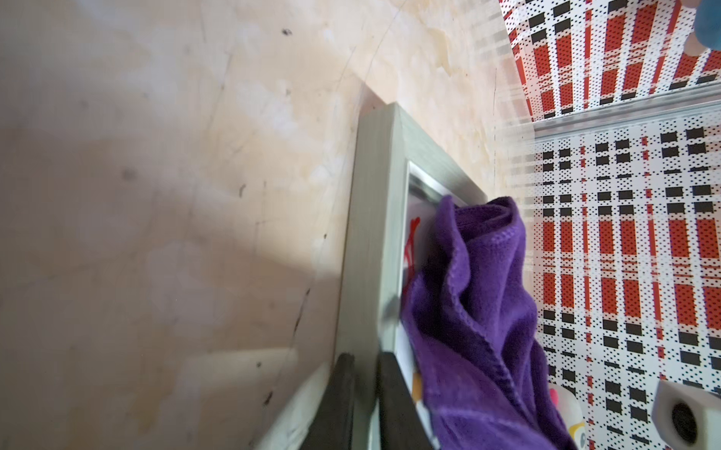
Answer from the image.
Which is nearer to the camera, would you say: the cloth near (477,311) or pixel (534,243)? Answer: The cloth near (477,311) is closest.
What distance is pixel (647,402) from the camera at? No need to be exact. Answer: Around 49 centimeters.
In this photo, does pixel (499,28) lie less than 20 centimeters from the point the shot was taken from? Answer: no
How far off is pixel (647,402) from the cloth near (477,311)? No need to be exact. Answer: 68 centimeters
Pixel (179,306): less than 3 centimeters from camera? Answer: no
